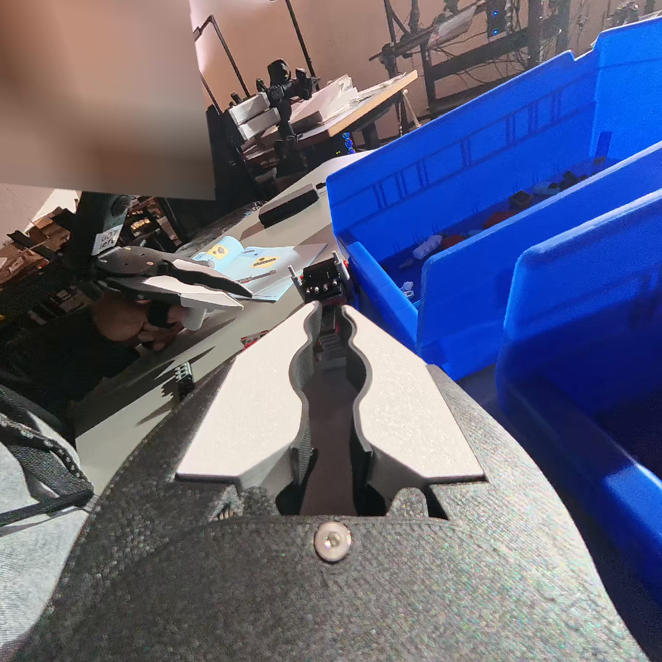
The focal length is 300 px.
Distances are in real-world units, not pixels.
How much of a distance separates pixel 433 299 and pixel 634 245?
0.223 ft

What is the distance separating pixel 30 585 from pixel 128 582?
0.223 m

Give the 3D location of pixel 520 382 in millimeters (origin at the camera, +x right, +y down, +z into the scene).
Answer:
(79, 22, 125)

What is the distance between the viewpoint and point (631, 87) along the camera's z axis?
264mm

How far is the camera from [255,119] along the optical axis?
1.265 meters

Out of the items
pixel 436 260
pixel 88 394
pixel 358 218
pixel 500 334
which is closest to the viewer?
pixel 436 260

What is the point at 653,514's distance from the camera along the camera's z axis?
82 mm

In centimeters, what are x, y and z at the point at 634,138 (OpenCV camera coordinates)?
(27.9, -17.6, 27.7)

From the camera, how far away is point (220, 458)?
0.067 metres

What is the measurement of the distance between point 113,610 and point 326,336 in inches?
7.17

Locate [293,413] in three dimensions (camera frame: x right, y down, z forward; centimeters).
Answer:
(-1.0, 2.2, 7.8)

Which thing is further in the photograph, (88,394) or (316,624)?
(88,394)

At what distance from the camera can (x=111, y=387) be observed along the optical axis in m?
0.378

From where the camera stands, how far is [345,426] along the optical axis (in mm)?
204

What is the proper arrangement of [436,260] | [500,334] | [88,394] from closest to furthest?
[436,260]
[500,334]
[88,394]

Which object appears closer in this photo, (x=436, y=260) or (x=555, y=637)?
(x=555, y=637)

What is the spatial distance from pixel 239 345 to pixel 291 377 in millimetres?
257

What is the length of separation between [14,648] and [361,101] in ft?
5.967

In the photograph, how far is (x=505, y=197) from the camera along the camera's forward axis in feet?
1.073

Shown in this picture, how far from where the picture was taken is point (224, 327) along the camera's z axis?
37.6 centimetres

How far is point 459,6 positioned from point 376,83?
1308 mm

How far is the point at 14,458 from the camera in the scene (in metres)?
0.192

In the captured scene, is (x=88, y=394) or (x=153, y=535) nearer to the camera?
(x=153, y=535)
